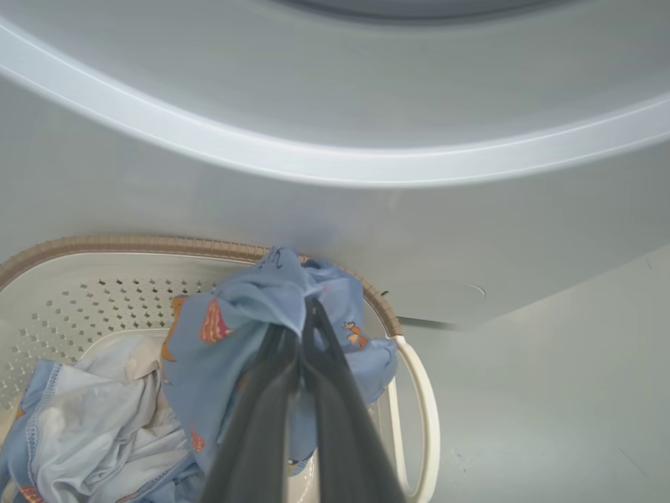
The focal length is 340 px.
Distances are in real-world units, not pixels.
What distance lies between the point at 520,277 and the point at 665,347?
21.29 inches

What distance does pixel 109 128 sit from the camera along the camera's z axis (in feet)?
0.524

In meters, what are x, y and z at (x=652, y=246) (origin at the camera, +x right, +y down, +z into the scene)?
(0.233, -0.004, 0.270)

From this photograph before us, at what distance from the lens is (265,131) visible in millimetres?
187

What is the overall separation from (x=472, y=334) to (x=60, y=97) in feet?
1.634

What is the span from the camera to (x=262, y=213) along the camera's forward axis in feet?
0.726

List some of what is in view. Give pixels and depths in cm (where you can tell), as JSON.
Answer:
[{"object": "light blue orange-printed garment", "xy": [238, 328]}, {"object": "big white washing machine", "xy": [295, 210], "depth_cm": 22.1}, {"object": "cream perforated basket", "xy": [57, 246], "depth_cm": 20.3}]

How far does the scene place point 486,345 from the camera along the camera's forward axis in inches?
19.10

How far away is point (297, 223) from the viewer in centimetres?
23.2

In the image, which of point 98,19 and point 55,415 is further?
point 55,415

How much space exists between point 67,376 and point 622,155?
37.9 cm

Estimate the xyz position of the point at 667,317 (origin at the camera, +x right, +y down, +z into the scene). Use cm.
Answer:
(61.6, 12.3, 67.2)

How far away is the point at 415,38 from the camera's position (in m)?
0.154

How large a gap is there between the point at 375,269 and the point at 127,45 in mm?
222

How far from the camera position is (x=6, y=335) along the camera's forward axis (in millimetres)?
194

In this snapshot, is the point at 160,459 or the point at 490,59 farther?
the point at 160,459

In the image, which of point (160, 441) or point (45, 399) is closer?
point (45, 399)

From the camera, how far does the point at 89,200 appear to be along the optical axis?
0.204m
